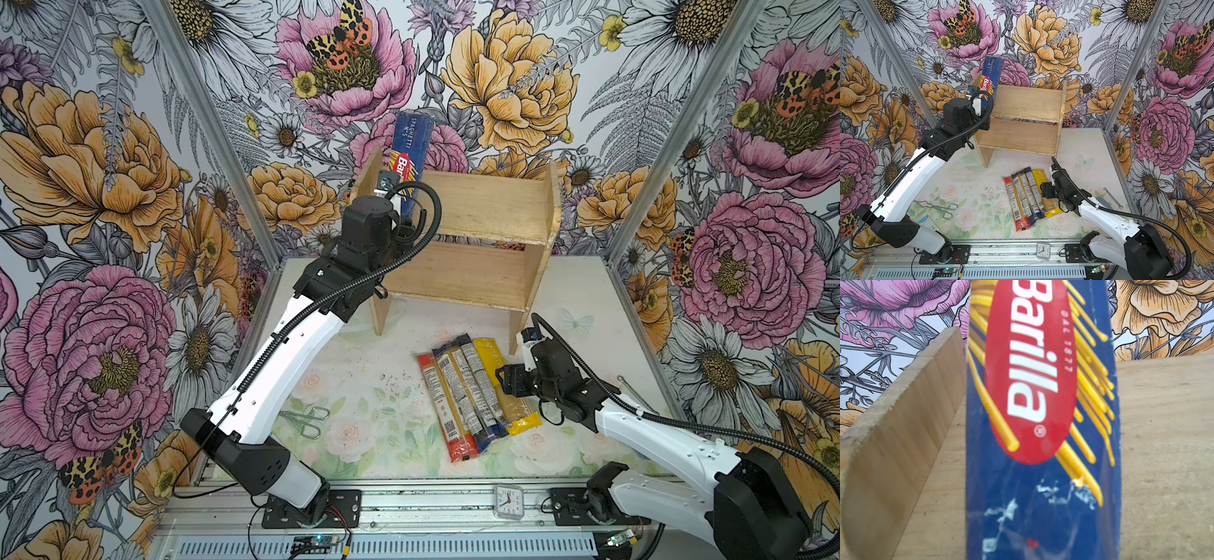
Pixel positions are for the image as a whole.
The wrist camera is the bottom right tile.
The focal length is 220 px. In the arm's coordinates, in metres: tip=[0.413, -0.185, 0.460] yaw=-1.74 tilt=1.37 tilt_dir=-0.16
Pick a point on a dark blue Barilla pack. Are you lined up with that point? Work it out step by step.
Dark blue Barilla pack: pixel (1037, 413)
Spot straight below the gripper: (1043, 559)
Gap right in the picture: about 0.003 m
Gap up in the picture: about 0.015 m
Picture right, in the arm's axes = (cos(yaw), sin(yaw)) = (cos(-1.74), sin(-1.74)) = (-0.168, -0.986)
Picture up, in the arm's axes = (-sin(yaw), cos(yaw)) = (0.986, -0.168)
Move = gap right * picture right + gap up * picture up = 0.003 * (-0.168, -0.986) + 0.015 * (0.986, -0.168) = (0.014, -0.005) m
New position = tip + move = (0.413, -0.185) + (0.014, -0.005) = (0.427, -0.190) m
Distance to move = sqrt(0.014^2 + (-0.005)^2) = 0.015 m
Lined up (within 0.02 m)? 0.015 < 0.02, so yes
